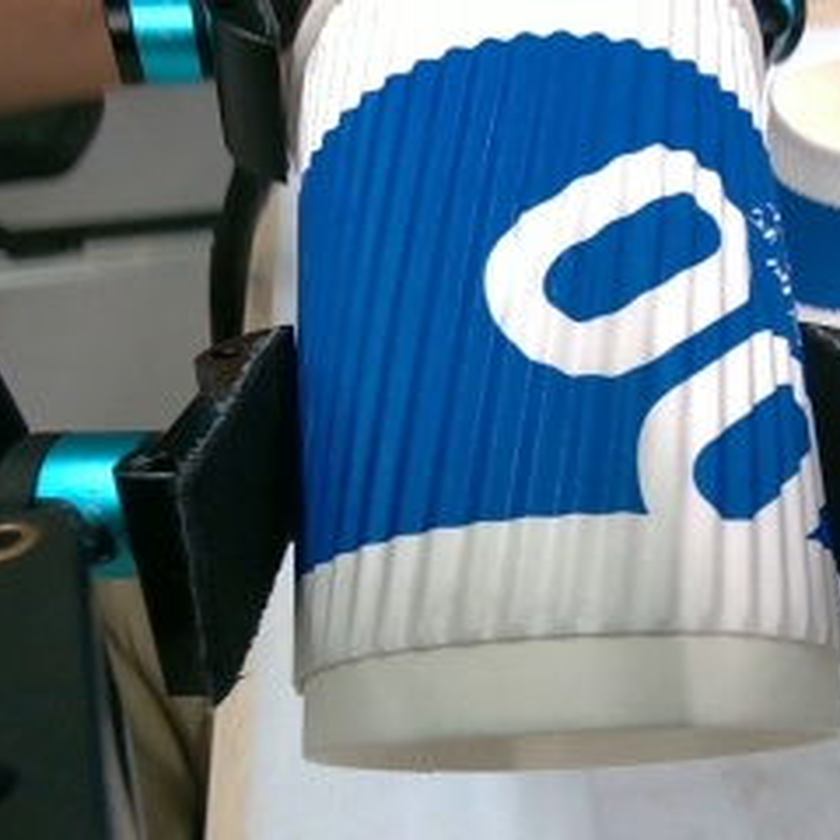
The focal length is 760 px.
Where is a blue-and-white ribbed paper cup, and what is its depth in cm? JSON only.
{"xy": [568, 586], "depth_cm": 7.2}
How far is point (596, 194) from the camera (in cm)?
8.5
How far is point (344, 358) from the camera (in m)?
0.087
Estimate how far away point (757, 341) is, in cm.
8.6
